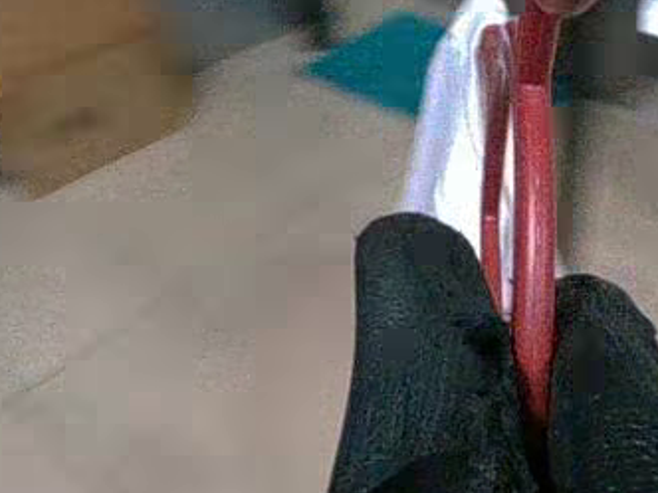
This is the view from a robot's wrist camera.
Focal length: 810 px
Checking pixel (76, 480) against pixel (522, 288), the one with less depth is pixel (522, 288).
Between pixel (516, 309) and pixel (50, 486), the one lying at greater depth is pixel (50, 486).
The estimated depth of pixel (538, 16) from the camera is 3.1 inches.
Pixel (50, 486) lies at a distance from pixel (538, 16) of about 41.4 inches.
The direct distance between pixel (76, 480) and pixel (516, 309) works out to 40.7 inches.
